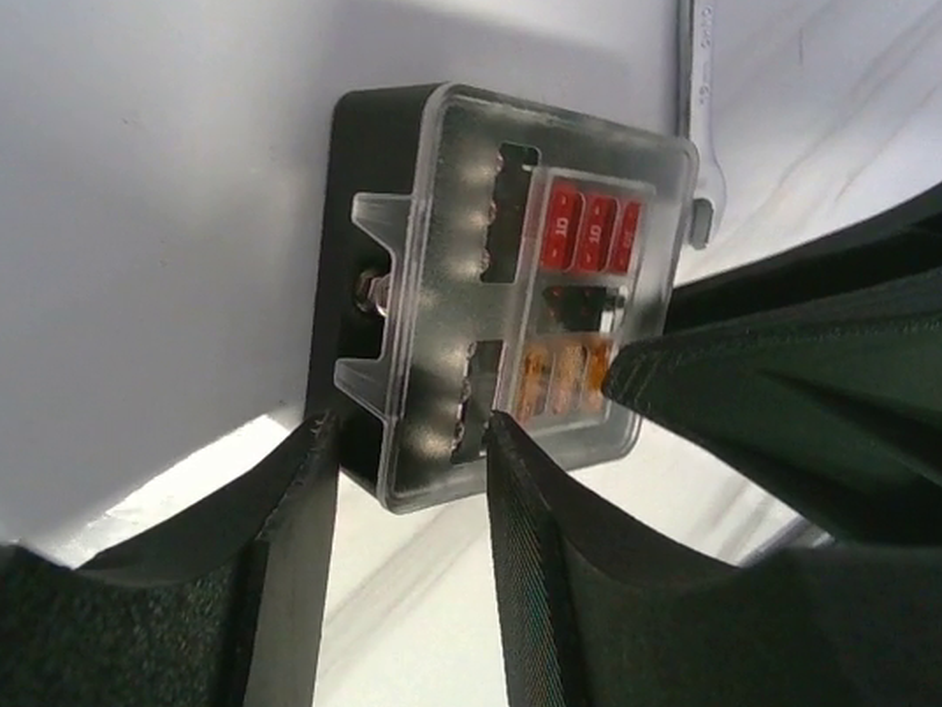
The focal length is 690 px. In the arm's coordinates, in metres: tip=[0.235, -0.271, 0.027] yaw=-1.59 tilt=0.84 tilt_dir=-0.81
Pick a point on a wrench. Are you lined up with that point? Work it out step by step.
Wrench: pixel (696, 55)
Going straight down, the gripper lands at: (384, 421)
Gap right in the image ≈ 0.137 m
Gap up in the image ≈ 0.081 m
Image right, in the arm's axes = (cos(yaw), sin(yaw)) = (cos(-1.59), sin(-1.59)) = (-0.019, -1.000)
Image up, in the arm's axes = (-sin(yaw), cos(yaw)) = (1.000, -0.019)
Move = gap right * image right + gap up * image up = 0.137 * (-0.019, -1.000) + 0.081 * (1.000, -0.019) = (0.078, -0.139) m
Goal = tip + move = (0.235, -0.271) + (0.078, -0.139) = (0.313, -0.410) m
Length of the move = sqrt(0.078^2 + (-0.139)^2) = 0.159 m
Lined up (within 0.02 m)? 0.159 >= 0.02, so no
